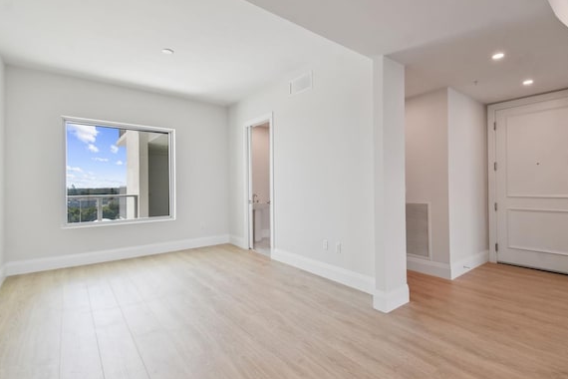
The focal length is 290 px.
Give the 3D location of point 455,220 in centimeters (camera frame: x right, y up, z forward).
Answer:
(230, -42, 378)

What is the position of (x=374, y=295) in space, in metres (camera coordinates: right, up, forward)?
(0.90, -1.05, 2.85)

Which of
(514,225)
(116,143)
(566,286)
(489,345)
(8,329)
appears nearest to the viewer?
(489,345)

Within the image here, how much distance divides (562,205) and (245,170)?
4.84 meters

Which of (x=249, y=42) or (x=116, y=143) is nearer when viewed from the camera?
(x=249, y=42)

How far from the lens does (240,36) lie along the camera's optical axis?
3138 millimetres

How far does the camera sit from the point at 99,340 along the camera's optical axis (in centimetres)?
239

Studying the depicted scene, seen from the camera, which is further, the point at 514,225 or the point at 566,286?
the point at 514,225

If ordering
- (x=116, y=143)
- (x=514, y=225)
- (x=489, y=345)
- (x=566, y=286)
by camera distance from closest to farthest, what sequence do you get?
(x=489, y=345) → (x=566, y=286) → (x=514, y=225) → (x=116, y=143)

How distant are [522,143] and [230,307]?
4.58 m

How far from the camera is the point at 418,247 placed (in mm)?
4003

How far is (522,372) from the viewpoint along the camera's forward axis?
1.82 meters

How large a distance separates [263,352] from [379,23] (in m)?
2.65

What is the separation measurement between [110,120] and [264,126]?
3.08 meters

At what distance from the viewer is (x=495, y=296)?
10.0 ft

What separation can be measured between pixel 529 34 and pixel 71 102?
5.70 metres

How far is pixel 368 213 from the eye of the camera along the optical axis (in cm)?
324

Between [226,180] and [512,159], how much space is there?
5.01 m

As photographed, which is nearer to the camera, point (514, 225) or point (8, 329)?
point (8, 329)

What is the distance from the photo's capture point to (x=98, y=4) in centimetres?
264

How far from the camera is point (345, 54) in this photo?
3398mm

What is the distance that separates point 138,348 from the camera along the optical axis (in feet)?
7.38

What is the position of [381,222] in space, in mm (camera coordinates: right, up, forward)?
(957, -326, 2805)
